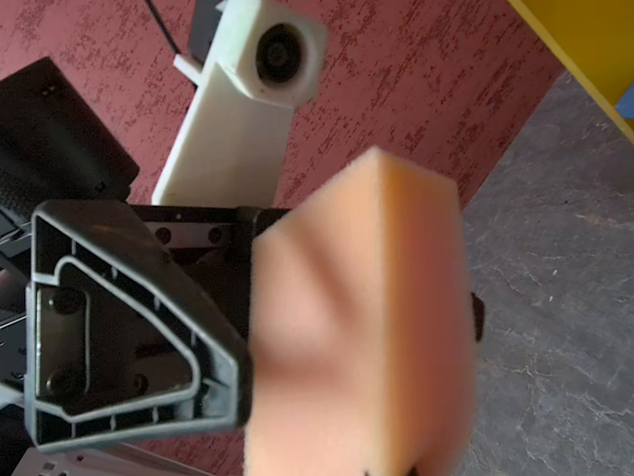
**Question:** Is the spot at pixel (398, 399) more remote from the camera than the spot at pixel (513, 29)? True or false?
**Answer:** False

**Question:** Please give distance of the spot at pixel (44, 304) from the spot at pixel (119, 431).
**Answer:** 3.9 cm

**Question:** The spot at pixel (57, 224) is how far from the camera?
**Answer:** 12.4 cm

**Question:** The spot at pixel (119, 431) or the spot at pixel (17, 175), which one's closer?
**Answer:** The spot at pixel (119, 431)

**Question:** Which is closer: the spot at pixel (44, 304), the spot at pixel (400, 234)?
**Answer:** The spot at pixel (400, 234)

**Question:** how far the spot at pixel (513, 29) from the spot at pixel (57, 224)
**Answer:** 70.5 cm

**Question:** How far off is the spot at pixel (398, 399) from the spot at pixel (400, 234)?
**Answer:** 3.4 cm

